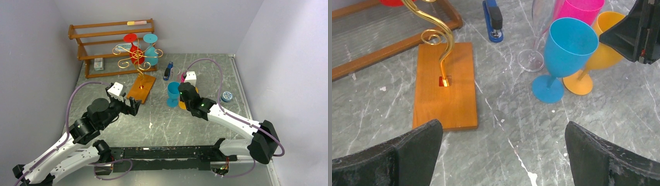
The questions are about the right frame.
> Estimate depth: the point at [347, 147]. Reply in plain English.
401 mm.
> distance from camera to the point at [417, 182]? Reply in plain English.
The point at [417, 182] sits about 112 mm away.
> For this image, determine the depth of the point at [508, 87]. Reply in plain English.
Estimated at 480 mm.
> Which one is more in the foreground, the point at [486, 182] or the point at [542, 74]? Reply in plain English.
The point at [486, 182] is closer to the camera.
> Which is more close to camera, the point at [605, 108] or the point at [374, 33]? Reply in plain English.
the point at [605, 108]
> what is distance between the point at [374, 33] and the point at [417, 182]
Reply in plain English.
The distance is about 529 mm.
